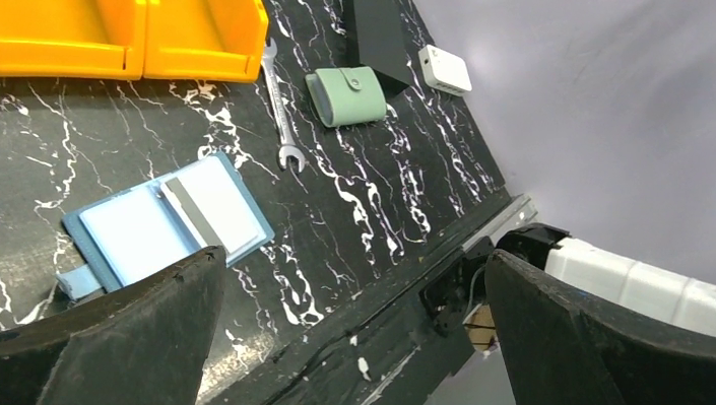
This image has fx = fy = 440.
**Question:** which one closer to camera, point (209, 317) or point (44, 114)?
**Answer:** Point (209, 317)

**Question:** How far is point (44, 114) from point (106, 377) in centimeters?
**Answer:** About 36.7 centimeters

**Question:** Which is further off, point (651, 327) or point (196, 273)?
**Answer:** Point (196, 273)

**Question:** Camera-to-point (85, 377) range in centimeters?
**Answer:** About 7.5 centimeters

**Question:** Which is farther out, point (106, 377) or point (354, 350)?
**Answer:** Point (354, 350)

